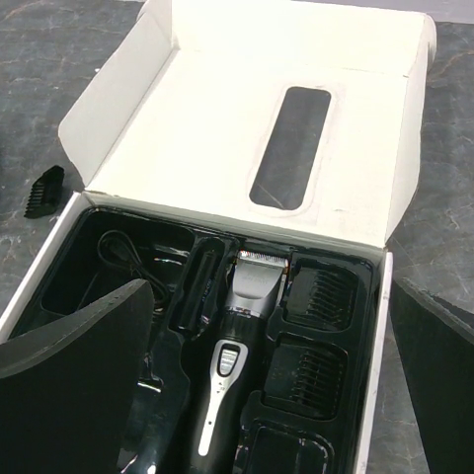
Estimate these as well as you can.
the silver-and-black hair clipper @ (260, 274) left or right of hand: left
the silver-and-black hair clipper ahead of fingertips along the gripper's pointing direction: 0.113 m
